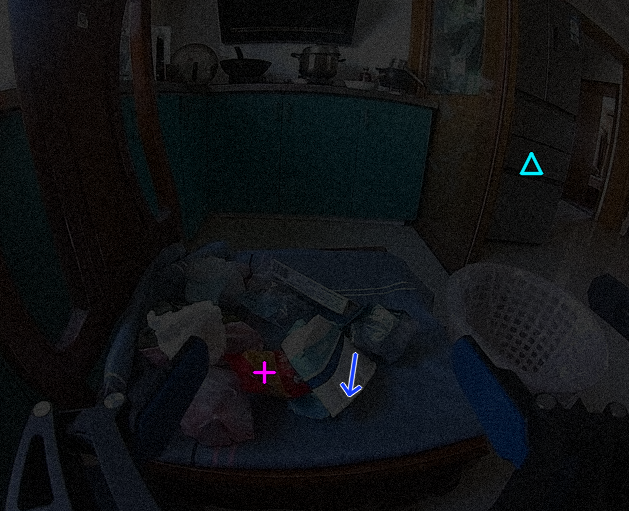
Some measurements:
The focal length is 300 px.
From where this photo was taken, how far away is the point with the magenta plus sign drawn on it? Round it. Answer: around 25 cm
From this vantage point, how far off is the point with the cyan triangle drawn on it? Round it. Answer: around 143 cm
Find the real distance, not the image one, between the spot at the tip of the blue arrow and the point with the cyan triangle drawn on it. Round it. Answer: around 190 cm
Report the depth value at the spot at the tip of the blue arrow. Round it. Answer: around 25 cm
